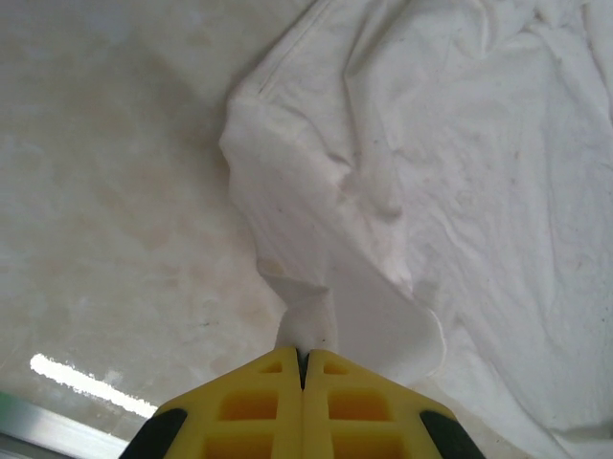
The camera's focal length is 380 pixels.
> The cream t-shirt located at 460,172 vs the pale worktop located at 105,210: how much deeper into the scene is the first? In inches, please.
4.5
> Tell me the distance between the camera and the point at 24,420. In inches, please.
7.3
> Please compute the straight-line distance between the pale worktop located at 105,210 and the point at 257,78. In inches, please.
4.4
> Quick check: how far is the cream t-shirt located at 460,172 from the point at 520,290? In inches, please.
5.8
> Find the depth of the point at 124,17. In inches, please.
7.4
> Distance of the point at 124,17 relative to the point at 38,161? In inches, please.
3.3
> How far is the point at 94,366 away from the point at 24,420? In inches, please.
1.5
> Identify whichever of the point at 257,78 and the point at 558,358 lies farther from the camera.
point at 558,358
